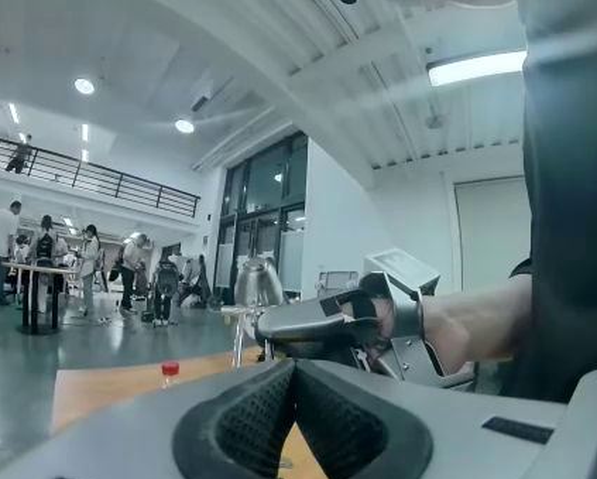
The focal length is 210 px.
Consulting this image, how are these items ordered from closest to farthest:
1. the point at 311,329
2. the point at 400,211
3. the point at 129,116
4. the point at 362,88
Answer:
the point at 311,329 → the point at 362,88 → the point at 400,211 → the point at 129,116

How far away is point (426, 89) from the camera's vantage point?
158.0 cm

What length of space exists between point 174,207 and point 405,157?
5424mm

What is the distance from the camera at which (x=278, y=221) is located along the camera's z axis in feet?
13.599

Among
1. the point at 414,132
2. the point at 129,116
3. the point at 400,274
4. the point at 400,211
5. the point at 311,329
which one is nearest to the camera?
the point at 311,329

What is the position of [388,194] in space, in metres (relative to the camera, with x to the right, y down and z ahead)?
(1.276, -0.652, 2.900)

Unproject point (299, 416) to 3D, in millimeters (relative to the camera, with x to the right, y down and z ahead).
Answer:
(1, 90, 88)

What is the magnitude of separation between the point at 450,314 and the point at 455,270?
276.2 centimetres

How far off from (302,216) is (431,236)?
2191 mm

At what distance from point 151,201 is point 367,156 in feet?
16.710

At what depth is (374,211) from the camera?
297.5 cm

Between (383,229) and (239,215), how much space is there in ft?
10.641

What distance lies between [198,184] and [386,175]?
16.678ft

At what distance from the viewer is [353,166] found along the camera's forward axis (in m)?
2.554

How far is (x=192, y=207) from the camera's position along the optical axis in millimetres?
5644

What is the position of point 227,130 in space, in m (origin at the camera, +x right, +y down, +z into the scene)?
(-1.698, -2.687, 4.831)

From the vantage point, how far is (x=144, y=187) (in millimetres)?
4653

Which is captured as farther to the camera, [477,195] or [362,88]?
[477,195]

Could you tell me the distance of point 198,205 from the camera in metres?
5.696

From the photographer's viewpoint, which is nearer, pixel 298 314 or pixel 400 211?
pixel 298 314

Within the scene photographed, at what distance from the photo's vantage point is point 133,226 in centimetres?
450.2

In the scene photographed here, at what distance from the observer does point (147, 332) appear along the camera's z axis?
2310 millimetres

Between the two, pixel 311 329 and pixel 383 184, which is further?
pixel 383 184
